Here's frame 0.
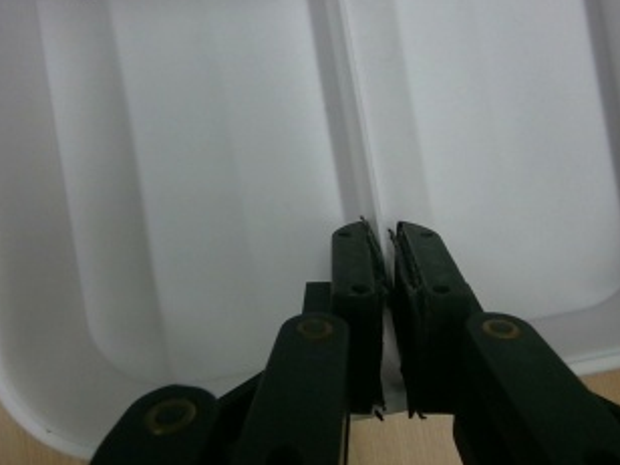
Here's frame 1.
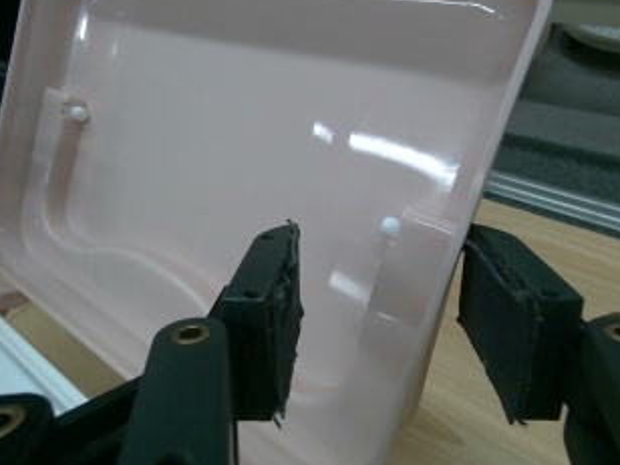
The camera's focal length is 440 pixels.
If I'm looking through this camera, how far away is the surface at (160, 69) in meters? 0.195 metres
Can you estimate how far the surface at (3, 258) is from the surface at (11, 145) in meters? 0.051 metres
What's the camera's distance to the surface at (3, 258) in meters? 0.209 metres
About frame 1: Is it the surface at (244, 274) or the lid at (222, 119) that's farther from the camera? the lid at (222, 119)
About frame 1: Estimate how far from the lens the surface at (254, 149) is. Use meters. 0.168 metres
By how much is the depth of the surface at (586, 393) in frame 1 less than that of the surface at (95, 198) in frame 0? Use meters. 0.130 metres
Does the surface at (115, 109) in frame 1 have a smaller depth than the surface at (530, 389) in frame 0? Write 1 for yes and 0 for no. 0
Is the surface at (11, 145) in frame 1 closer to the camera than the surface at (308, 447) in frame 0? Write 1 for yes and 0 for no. 0
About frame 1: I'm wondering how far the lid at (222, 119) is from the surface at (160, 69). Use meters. 0.043 metres
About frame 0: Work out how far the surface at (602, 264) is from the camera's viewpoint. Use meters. 0.183 metres
